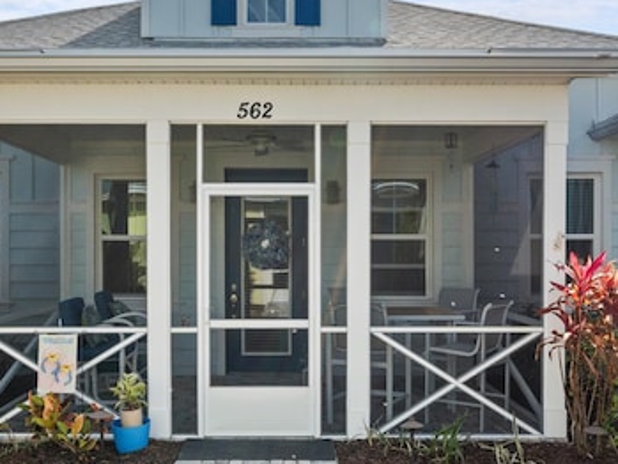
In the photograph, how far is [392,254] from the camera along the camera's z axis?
5736 millimetres

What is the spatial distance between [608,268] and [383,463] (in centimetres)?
224

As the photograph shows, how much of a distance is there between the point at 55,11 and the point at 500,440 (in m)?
8.08

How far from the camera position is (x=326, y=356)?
5675 mm

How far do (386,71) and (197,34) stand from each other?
156 inches

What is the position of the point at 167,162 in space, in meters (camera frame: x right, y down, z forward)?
(-1.17, -0.58, 5.63)

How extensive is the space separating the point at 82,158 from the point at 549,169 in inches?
155

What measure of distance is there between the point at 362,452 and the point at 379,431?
351 mm

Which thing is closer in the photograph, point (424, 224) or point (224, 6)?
point (424, 224)

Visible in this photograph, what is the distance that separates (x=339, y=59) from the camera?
5343 millimetres

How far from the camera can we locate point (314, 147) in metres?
5.69

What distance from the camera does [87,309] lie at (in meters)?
5.90

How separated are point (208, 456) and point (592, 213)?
497 cm

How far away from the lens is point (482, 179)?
589 centimetres

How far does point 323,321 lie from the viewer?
565 cm

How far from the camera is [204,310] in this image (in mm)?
5557

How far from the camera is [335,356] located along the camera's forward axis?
5.69 metres

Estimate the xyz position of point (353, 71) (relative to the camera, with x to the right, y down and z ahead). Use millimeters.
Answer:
(340, -1250, 5423)

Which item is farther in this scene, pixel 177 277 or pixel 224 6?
pixel 224 6

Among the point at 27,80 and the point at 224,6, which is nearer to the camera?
the point at 27,80

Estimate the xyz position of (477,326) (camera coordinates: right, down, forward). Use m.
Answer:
(1.41, 0.80, 5.80)
